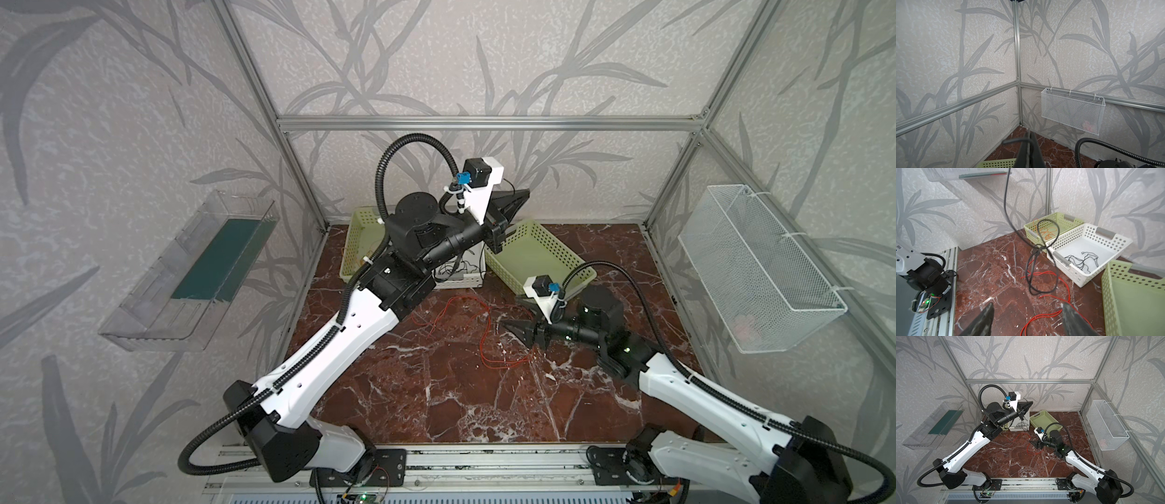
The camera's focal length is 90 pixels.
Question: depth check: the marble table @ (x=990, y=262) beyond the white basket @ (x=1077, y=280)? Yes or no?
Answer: Yes.

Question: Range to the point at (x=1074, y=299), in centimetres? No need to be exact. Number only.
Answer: 33

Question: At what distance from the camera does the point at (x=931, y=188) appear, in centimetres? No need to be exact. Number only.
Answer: 46

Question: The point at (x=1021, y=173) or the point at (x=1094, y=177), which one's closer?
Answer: point at (x=1094, y=177)

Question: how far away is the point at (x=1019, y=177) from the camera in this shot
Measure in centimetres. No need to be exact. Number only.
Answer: 60

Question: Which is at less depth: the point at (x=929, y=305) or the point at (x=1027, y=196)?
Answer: point at (x=929, y=305)

